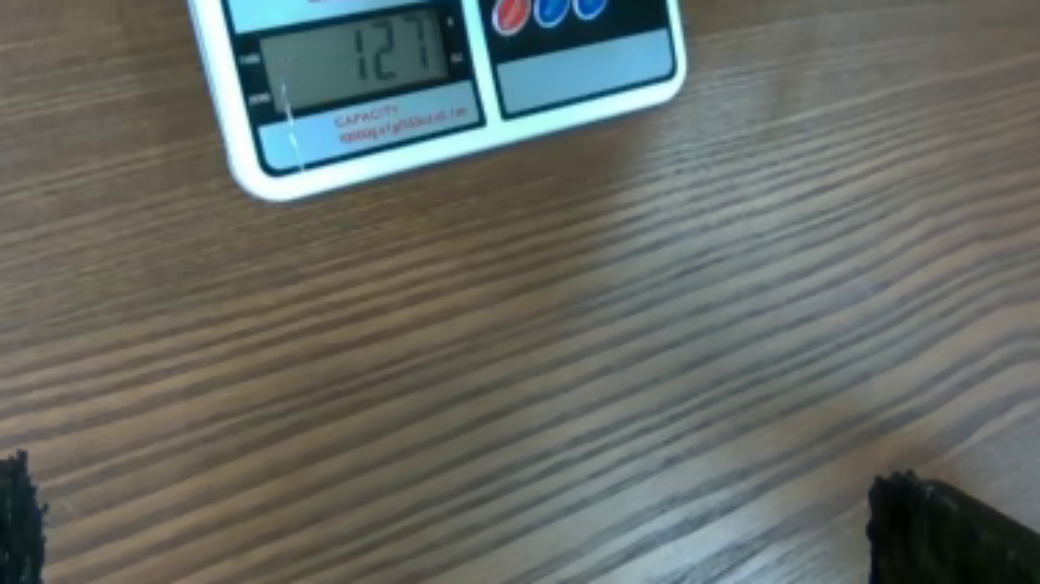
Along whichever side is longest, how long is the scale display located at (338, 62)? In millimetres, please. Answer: 49
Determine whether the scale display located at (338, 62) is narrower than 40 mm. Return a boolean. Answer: true
